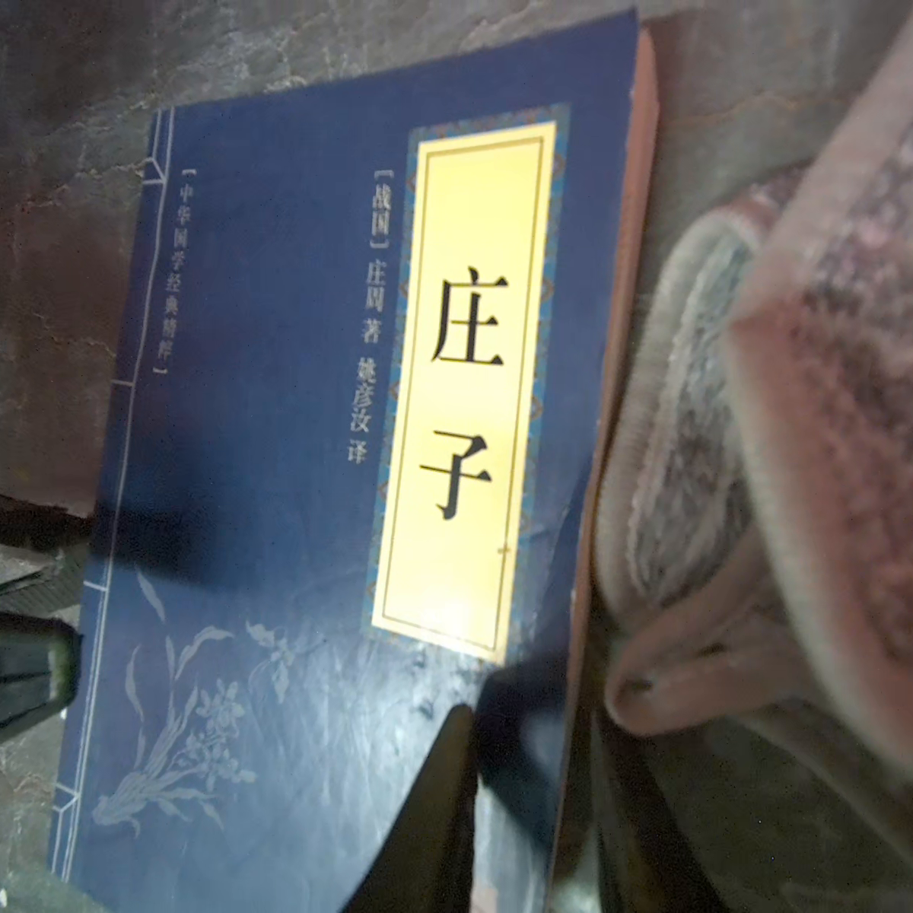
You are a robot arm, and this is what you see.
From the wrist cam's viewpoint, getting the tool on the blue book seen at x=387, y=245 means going up.
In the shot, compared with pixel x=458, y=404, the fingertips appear lower.
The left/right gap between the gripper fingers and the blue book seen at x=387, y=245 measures 1.2 inches to the left.
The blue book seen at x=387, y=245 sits 4.2 inches from the camera.
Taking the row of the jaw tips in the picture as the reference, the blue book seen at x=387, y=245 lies above it.
